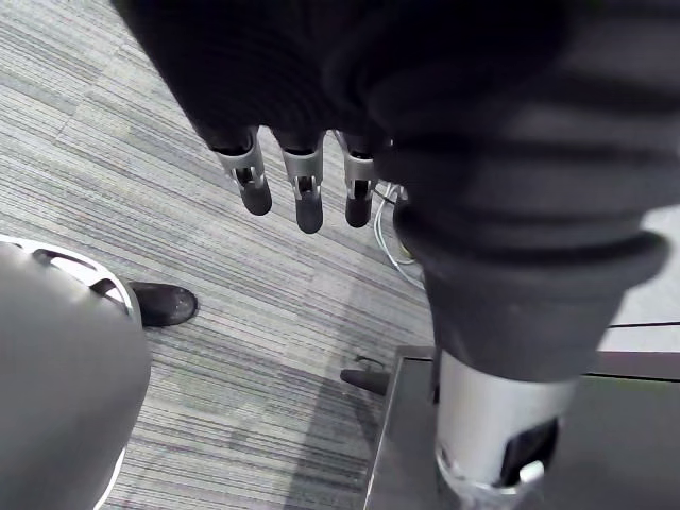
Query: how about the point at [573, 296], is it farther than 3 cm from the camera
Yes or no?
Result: yes
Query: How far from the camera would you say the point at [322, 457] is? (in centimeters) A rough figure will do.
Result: 61
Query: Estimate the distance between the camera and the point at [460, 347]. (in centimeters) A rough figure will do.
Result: 9
